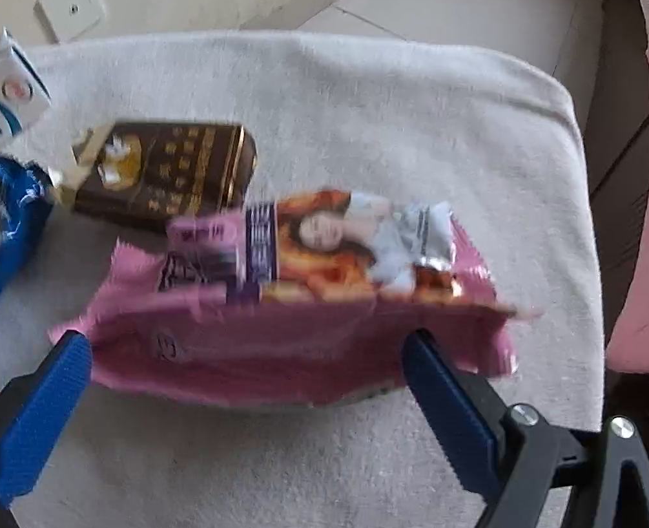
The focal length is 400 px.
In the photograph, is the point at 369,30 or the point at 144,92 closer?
the point at 144,92

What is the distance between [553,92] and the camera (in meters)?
0.203

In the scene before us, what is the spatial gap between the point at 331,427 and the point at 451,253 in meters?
0.077

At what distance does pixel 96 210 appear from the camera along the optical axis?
144 millimetres

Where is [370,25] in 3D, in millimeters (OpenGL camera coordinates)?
(139, 584, -863)

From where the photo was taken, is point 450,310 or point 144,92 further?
point 144,92

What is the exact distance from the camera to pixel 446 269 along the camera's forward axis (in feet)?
0.391

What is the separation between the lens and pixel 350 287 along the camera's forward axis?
11.3 cm

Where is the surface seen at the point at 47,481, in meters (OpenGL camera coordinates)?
(-0.113, -0.101, -0.123)

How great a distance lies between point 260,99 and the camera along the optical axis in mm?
193

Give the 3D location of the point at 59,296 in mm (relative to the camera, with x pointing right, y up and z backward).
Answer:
(-119, -18, -152)

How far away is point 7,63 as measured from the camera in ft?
0.458

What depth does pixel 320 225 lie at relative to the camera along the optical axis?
0.129 meters

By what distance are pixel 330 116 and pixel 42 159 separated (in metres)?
0.162

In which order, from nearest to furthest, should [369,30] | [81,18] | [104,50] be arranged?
1. [104,50]
2. [81,18]
3. [369,30]

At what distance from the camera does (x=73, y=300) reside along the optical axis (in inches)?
5.98

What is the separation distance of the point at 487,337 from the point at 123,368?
11.8 centimetres

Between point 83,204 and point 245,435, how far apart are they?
11.3 centimetres

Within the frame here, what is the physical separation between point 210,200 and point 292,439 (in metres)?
0.099

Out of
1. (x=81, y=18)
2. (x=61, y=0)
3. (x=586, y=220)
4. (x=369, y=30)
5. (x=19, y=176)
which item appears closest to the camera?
(x=19, y=176)

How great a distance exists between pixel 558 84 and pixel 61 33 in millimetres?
589

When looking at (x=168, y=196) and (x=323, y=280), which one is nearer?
(x=323, y=280)

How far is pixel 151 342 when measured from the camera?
0.377 ft
